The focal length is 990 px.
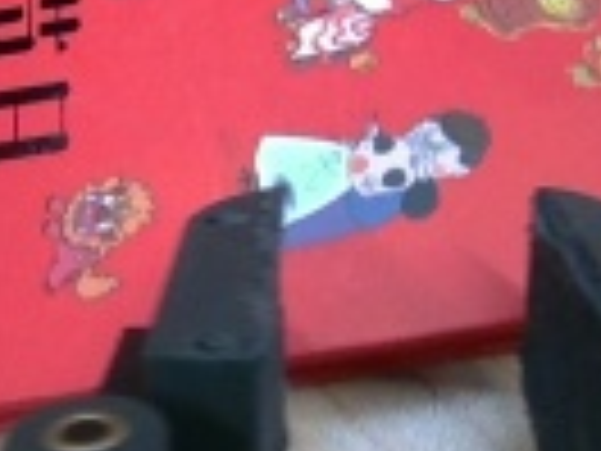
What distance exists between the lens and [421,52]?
13.4cm

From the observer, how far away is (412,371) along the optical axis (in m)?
0.12

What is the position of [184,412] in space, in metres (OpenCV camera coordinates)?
(-0.008, 0.013, 0.071)

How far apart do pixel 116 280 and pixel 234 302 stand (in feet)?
0.15

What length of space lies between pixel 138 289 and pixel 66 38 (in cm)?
4.3

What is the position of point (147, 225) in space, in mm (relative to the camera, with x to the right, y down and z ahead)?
(-19, 0, 124)

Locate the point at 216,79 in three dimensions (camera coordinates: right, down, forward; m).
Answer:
(-0.011, -0.020, 0.135)

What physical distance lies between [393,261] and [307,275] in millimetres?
10

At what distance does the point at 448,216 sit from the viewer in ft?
0.40

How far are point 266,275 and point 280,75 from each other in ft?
0.19

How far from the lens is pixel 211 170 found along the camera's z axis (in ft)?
0.42

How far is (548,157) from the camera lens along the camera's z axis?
0.12m

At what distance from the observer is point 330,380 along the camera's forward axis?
12.0 cm

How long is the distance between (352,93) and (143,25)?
1.30 inches

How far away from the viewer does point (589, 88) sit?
5.05 inches

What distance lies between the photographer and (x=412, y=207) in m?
0.12

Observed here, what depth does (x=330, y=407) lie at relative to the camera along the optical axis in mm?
119

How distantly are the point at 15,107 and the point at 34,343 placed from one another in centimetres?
3.6
